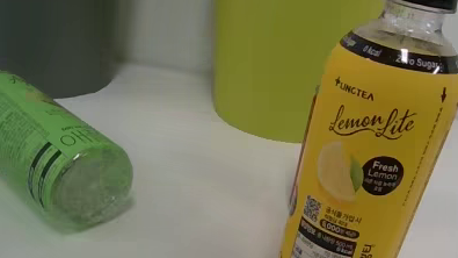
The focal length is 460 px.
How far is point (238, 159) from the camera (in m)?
0.438
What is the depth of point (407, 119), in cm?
18.5
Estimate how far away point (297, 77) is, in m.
0.447
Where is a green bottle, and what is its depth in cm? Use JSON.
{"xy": [58, 157], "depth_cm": 28.0}
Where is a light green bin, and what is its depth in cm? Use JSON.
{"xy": [295, 0], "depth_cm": 40.5}
